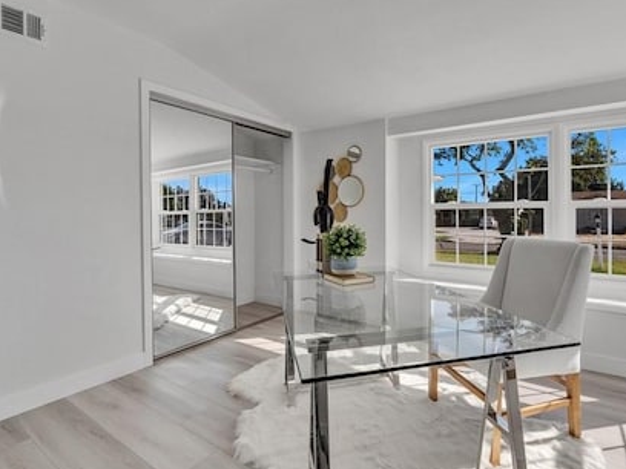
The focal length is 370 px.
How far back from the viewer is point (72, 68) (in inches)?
100

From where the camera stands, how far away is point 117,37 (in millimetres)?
2730

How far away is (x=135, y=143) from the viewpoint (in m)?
2.85

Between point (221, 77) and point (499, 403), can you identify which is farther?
point (221, 77)

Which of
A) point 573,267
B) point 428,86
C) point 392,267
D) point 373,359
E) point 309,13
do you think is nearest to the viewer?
point 373,359

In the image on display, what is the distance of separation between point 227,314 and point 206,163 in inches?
57.1

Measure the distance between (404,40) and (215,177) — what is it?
2.05m

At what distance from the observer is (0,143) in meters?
2.28

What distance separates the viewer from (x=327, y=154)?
4144 millimetres

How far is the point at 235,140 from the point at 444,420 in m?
3.01

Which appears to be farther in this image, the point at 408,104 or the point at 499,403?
the point at 408,104

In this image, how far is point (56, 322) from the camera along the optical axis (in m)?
2.53

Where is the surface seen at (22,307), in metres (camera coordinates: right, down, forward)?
(-1.68, 0.42, 2.40)

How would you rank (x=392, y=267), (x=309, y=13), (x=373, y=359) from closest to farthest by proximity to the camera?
1. (x=373, y=359)
2. (x=309, y=13)
3. (x=392, y=267)

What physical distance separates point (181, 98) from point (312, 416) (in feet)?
9.12

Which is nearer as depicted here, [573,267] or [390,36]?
[573,267]

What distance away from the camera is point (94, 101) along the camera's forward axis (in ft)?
8.67

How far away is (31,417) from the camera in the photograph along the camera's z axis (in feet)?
7.56

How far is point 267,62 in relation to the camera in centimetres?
303

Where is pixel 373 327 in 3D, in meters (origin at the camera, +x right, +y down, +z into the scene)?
(0.24, 0.35, 1.40)

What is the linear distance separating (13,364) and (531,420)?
2941mm

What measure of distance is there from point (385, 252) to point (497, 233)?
1.10 metres

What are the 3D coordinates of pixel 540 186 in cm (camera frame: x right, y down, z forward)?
(204, -43, 303)
